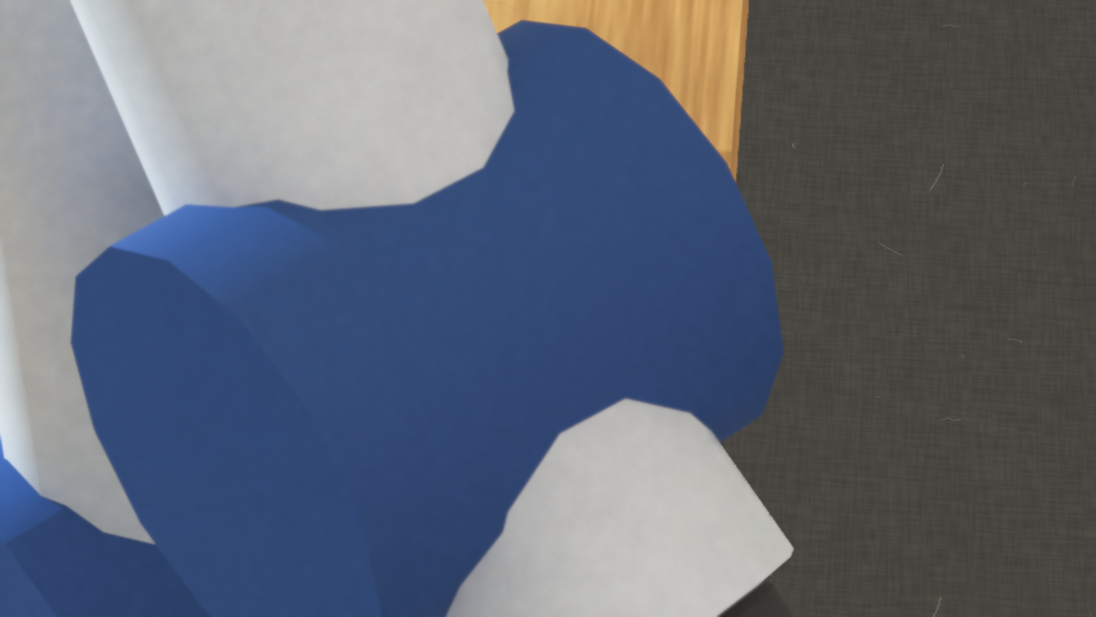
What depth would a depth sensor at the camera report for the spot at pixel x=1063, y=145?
approx. 2.42m
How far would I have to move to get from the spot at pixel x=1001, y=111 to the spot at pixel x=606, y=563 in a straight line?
approx. 1.85m
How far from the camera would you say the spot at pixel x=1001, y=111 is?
approx. 2.45m
